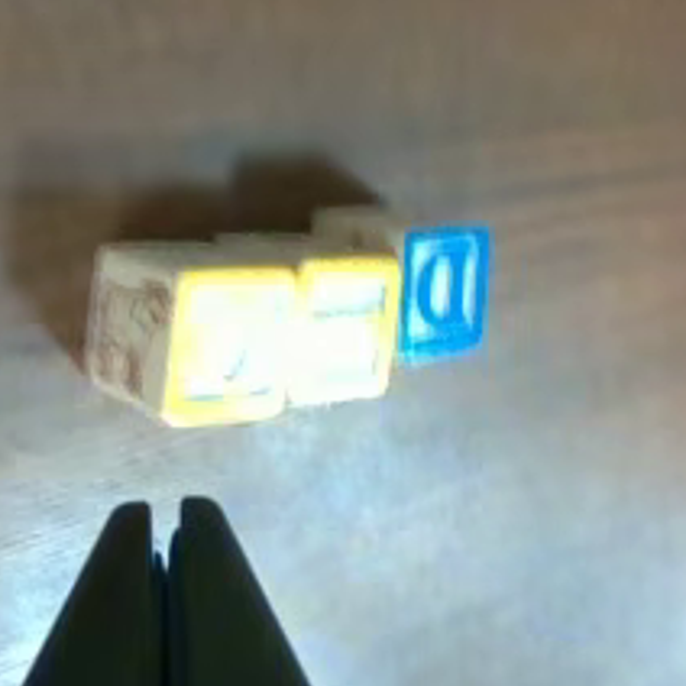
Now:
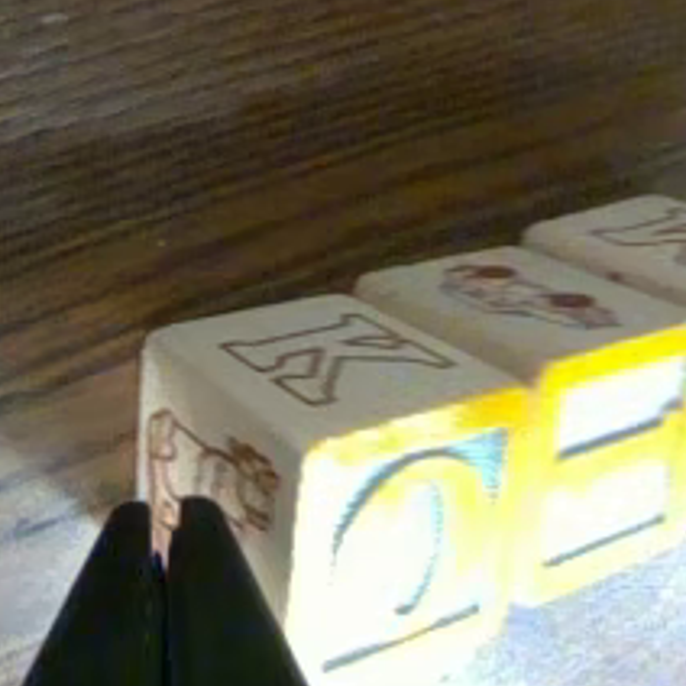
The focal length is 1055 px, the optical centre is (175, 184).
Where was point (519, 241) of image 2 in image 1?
[307, 238]
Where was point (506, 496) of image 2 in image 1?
[285, 332]
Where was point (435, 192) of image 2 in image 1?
[257, 201]
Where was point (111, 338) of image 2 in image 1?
[81, 247]
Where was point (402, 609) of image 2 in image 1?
[227, 378]
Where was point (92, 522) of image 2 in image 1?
[62, 355]
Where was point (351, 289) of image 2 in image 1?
[209, 239]
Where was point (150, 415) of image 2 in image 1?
[98, 287]
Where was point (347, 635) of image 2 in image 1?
[200, 386]
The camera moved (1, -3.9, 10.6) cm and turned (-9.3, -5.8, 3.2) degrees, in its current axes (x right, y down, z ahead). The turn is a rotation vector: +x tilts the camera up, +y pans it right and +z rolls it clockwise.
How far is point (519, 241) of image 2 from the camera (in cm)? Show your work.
Same point in image 1: (307, 238)
Lens distortion: small
Without the rotation = (307, 238) rotated by (9.3, 5.8, -3.2) degrees = (417, 55)
Disparity in y = 55 − 241 = -186 px
Pixels from centre = 55 − 184 = -129 px
Depth = (focal length × move down − pixels from centre × move ahead) / disparity = (1055 × (-3.9) − (-129) × 10.6) / (-186) = (-4114.5 − (-1367.4)) / (-186) = -2747.1 / (-186) = 14.8 cm
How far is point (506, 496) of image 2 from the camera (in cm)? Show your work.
Same point in image 1: (285, 332)
Lens distortion: small
Without the rotation = (285, 332) rotated by (9.3, 5.8, -3.2) degrees = (397, 151)
Disparity in y = 151 − 496 = -345 px
Pixels from centre = 151 − 184 = -33 px
Depth = (focal length × move down − pixels from centre × move ahead) / disparity = (1055 × (-3.9) − (-33) × 10.6) / (-345) = (-4114.5 − (-349.8)) / (-345) = -3764.7 / (-345) = 10.9 cm
